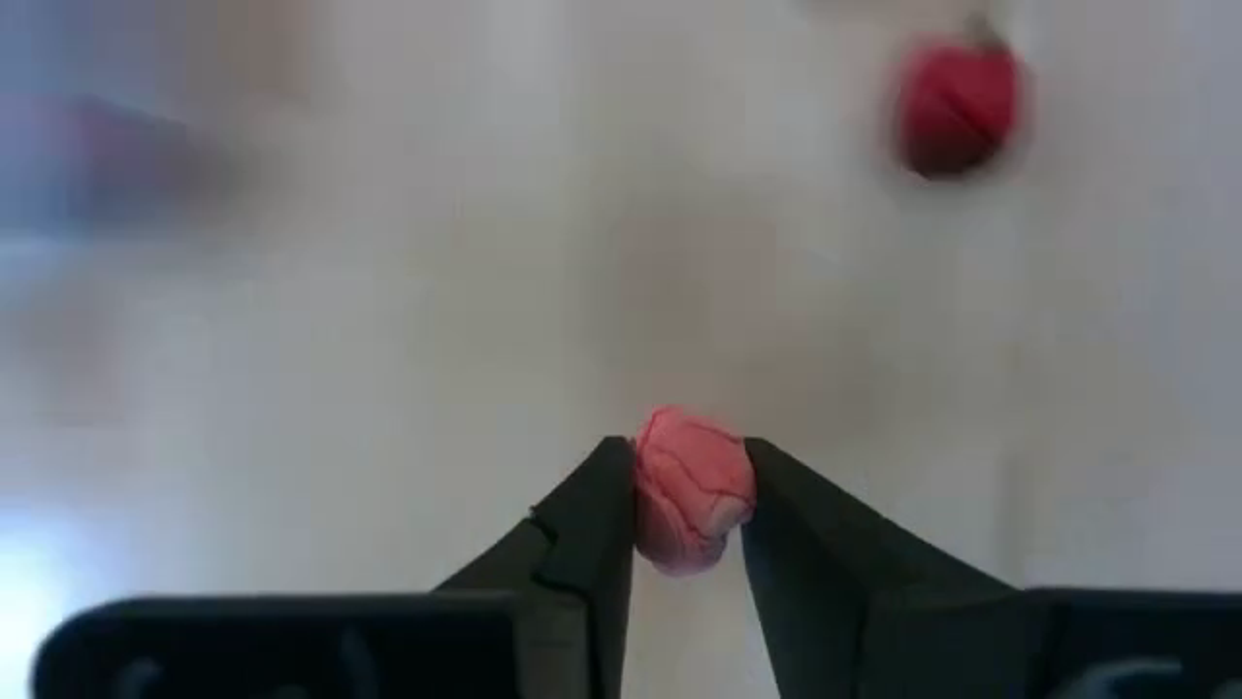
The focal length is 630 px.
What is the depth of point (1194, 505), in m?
0.119
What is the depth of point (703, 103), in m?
0.113
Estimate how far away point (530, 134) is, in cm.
11.5
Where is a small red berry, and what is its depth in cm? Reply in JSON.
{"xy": [957, 107], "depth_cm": 9.7}
